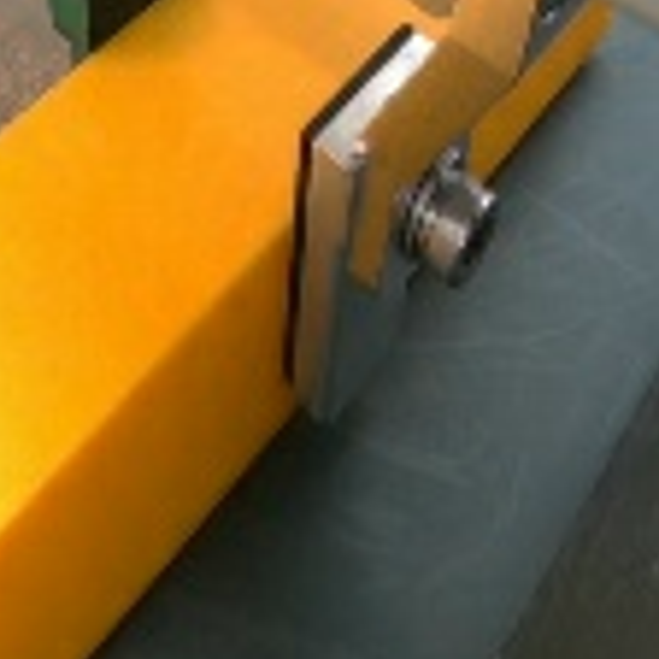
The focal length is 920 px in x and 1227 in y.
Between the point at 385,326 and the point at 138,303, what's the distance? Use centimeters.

3.7 cm

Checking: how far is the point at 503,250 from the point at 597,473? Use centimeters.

3.8 cm

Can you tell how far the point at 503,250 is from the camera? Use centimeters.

18.1 cm

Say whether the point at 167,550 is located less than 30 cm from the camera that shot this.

Yes

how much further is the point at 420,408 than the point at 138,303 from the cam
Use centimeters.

5.1 cm

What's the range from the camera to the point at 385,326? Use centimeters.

13.1 cm

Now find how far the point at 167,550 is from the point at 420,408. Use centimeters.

5.1 cm

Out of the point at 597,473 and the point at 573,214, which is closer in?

The point at 597,473

